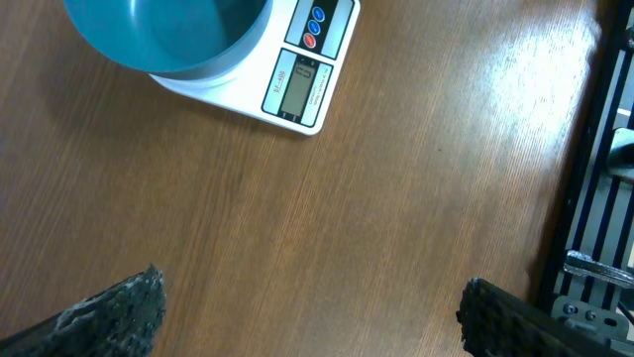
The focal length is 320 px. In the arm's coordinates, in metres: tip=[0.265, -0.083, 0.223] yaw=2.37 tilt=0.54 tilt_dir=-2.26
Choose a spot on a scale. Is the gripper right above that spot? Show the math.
Scale: at (275, 87)
Spot straight below the gripper: (329, 230)
Offset right in the picture ≈ -0.053 m
Offset up in the picture ≈ 0.142 m
Picture right, in the arm's axes = (cos(yaw), sin(yaw)) = (cos(2.37), sin(2.37)) = (-0.717, 0.697)
Picture up, in the arm's axes = (-sin(yaw), cos(yaw)) = (-0.697, -0.717)
Move = offset right × picture right + offset up × picture up = -0.053 × (-0.717, 0.697) + 0.142 × (-0.697, -0.717) = (-0.061, -0.139) m
New position = tip + move = (0.265, -0.083) + (-0.061, -0.139) = (0.204, -0.222) m
Length of the move = √((-0.061)² + (-0.139)²) = 0.152 m
Lined up (within 0.02 m)? 0.152 ≥ 0.02, so no
